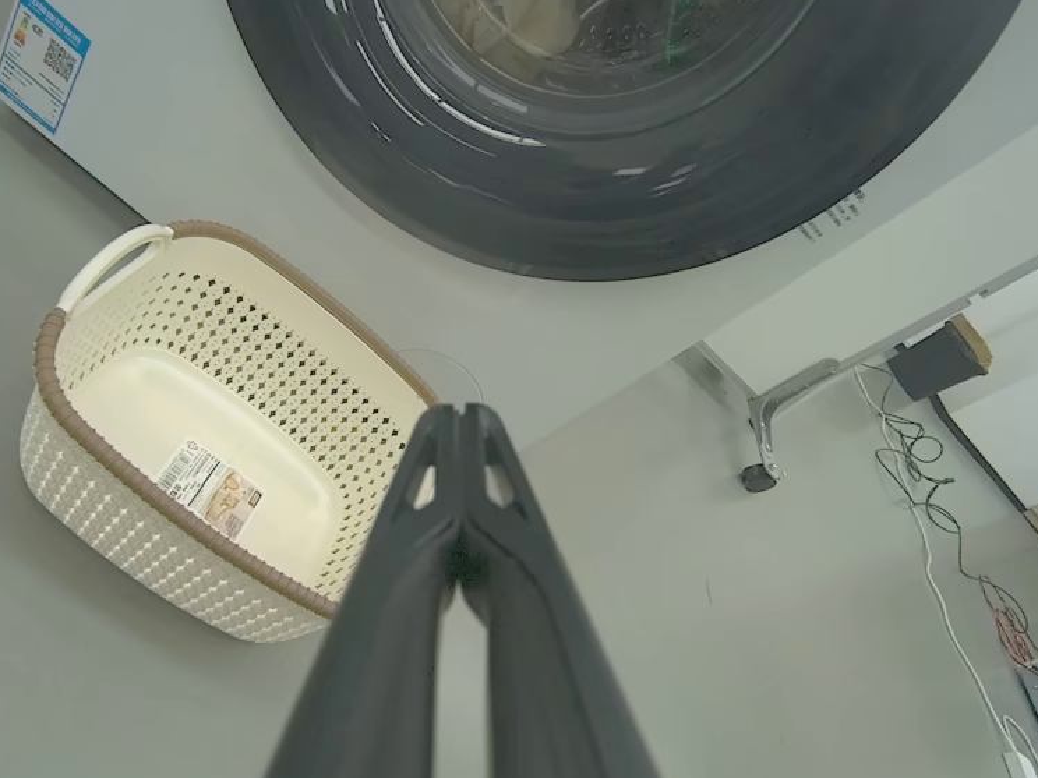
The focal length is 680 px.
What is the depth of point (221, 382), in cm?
57.4
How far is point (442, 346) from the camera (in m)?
0.60
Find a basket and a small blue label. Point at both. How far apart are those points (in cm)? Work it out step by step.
Basket: pixel (229, 405), depth ~ 57.3 cm
Small blue label: pixel (43, 52), depth ~ 53.6 cm
Gap in the image plane ~ 32.0 cm
Depth gap = 57.3 - 53.6 = 3.7 cm
Straight-line distance = sqrt(gap in the image plane**2 + depth gap**2) = sqrt(32.0**2 + 3.7**2) = 32.2 cm
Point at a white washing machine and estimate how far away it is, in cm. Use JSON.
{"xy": [546, 73], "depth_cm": 48.3}
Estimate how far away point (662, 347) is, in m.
0.54
